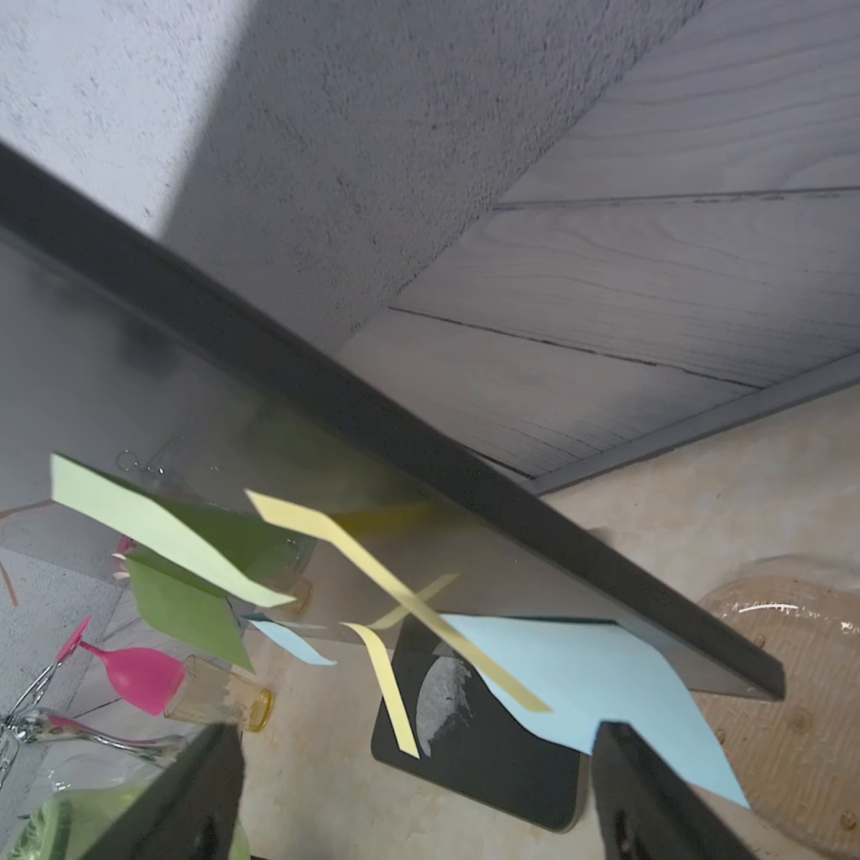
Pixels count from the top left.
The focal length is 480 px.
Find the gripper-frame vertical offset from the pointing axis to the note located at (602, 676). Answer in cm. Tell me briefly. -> It's 2.6 centimeters down in the gripper's frame.
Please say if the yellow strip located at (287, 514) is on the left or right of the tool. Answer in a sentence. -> The yellow strip located at (287, 514) is positioned to the gripper's left.
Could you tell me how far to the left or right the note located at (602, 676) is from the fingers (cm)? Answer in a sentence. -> Relative to the jaws, the side-to-side position of the note located at (602, 676) is 4.5 centimeters right.
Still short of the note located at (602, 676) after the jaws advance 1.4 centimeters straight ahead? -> yes
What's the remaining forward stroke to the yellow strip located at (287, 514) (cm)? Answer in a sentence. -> The remaining forward travel before the fingers are even with the yellow strip located at (287, 514) is 2.8 centimeters.
